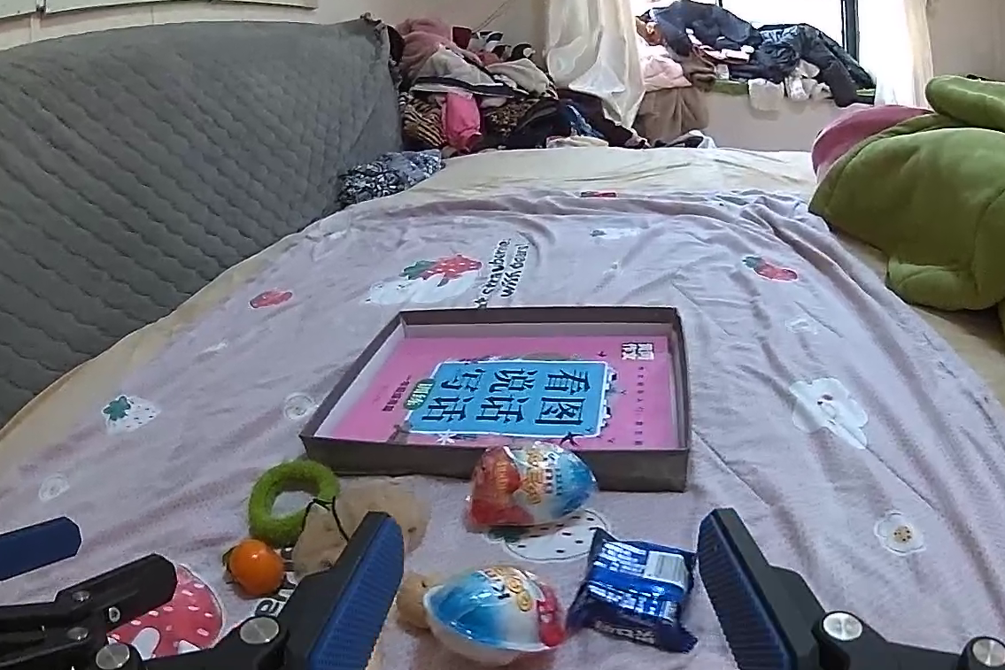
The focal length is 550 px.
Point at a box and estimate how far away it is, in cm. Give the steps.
Position in the image: (449, 384)
Endpoints: (325, 399), (688, 399)
Apparent span = 688 − 325 = 363 px
True span ≈ 31.5 cm
Distance = focal length × true span / apparent span = 550 × 31.5 / 363 = 47.7 cm
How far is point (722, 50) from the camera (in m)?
2.483
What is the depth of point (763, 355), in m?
0.498
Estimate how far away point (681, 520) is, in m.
0.336
